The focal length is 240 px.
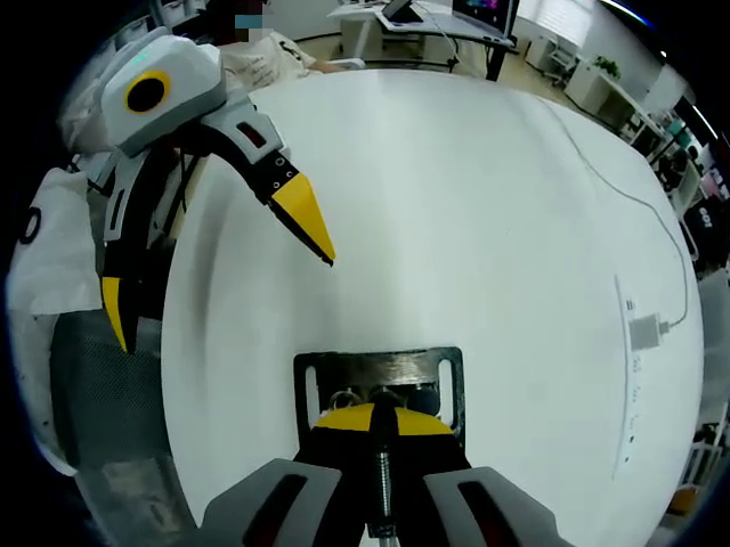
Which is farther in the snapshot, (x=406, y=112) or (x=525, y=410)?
(x=406, y=112)

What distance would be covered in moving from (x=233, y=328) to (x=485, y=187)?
11.72 inches

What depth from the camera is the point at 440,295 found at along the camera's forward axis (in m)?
0.20

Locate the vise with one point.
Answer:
(439, 377)

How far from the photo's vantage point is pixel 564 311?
19.2 centimetres

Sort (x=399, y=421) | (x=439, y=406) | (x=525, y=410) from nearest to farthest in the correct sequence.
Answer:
(x=399, y=421) → (x=439, y=406) → (x=525, y=410)

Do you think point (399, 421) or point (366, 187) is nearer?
point (399, 421)

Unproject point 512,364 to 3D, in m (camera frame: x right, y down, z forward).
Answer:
(0.121, 0.066, 0.182)

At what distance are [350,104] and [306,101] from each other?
7.9 centimetres

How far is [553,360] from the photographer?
0.589ft

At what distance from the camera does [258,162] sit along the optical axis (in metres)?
0.11

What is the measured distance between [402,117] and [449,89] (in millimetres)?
151

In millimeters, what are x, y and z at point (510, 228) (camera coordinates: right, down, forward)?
(140, -63, 218)

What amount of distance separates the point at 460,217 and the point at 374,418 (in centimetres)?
19.9

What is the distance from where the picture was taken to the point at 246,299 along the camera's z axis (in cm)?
20.3

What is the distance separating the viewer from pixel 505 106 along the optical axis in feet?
0.95

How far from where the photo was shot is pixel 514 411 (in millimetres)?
169

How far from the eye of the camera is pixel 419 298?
7.89 inches
